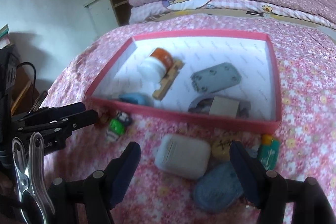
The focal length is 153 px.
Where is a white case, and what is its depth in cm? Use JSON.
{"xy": [182, 156], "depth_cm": 14.4}
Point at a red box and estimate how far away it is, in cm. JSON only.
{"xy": [276, 81], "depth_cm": 16.4}
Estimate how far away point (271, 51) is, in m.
0.20
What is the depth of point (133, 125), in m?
0.20
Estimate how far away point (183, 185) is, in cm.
14.0
